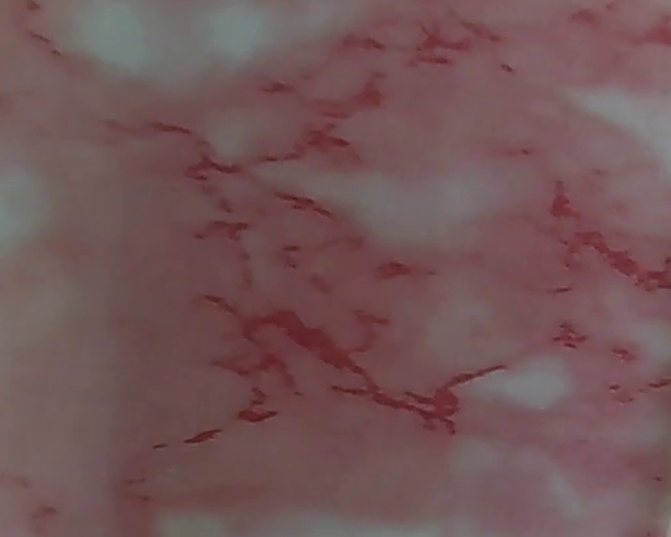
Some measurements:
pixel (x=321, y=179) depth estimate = 4 in.
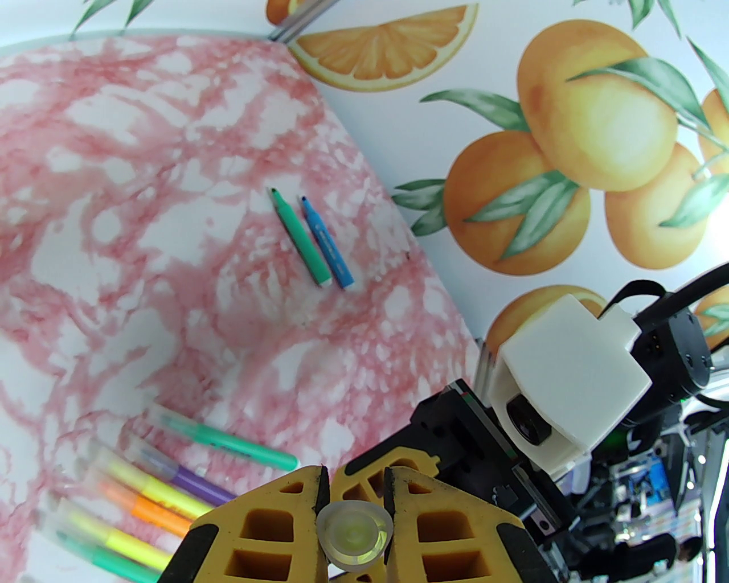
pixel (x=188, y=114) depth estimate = 14 in.
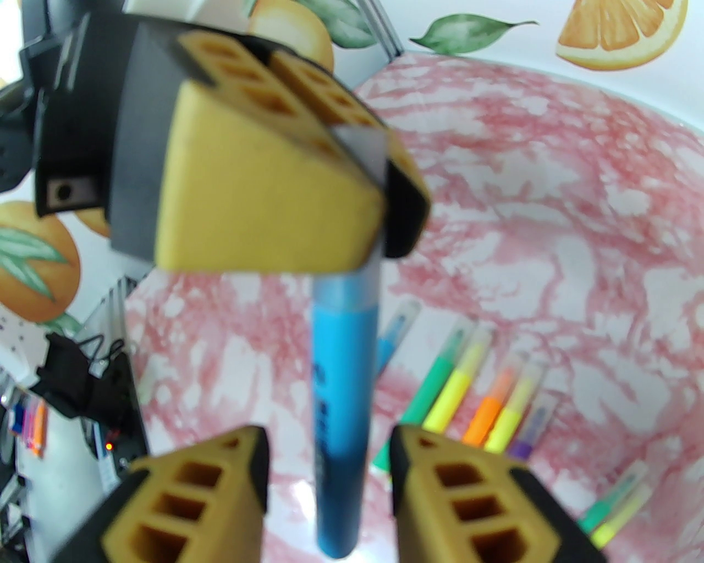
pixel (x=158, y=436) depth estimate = 14 in.
